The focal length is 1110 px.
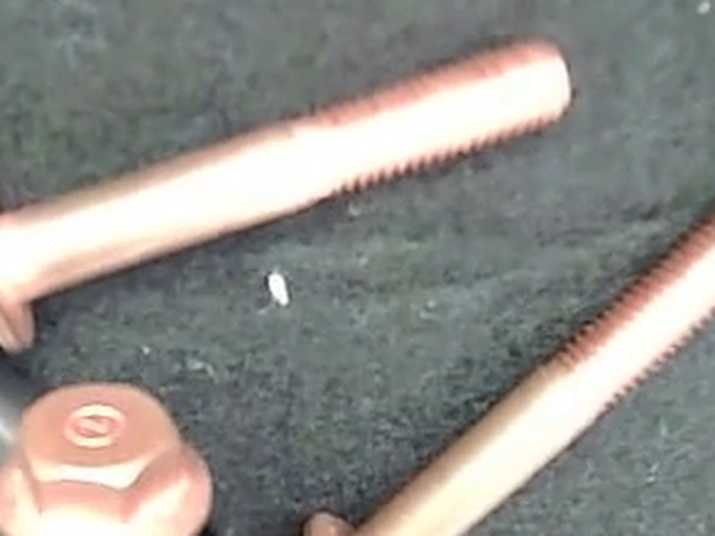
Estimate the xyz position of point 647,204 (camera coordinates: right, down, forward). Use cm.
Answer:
(3.2, -0.7, 13.4)

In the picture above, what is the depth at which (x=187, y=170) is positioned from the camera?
0.118 m

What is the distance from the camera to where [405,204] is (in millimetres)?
131

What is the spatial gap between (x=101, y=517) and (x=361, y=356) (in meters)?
0.043

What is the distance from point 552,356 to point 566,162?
2.4 centimetres

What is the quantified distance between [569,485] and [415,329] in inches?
1.22

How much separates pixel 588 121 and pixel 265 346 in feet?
0.146

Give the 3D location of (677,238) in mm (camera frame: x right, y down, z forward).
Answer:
(36, -3, 136)

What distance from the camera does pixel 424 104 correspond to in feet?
0.394

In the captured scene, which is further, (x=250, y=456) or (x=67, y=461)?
(x=250, y=456)

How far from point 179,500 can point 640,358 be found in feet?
0.189

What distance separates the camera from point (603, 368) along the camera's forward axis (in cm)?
13.5

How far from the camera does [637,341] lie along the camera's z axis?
0.442 feet

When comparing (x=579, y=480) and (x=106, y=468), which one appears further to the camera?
(x=579, y=480)

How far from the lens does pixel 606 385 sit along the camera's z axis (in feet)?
0.444

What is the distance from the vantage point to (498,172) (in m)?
0.130

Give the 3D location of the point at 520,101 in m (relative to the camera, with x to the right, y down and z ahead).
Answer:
(0.016, -0.017, 0.121)

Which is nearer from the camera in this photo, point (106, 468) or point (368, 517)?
point (106, 468)

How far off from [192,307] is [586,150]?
0.157 ft

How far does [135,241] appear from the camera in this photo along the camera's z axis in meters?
0.118

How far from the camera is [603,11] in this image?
12.4 cm
